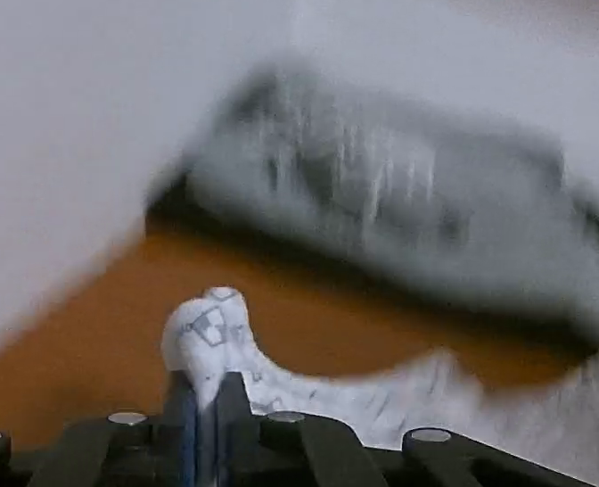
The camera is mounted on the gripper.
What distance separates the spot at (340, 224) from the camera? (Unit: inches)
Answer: approximately 17.6 in
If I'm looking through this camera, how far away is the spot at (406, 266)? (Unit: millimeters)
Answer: approximately 427 mm
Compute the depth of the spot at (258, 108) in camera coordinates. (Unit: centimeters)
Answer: approximately 53.1 cm
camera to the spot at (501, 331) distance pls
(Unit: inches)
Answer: approximately 16.4 in
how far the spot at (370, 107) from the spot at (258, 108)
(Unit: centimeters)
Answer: approximately 12.3 cm
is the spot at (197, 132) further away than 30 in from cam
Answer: no
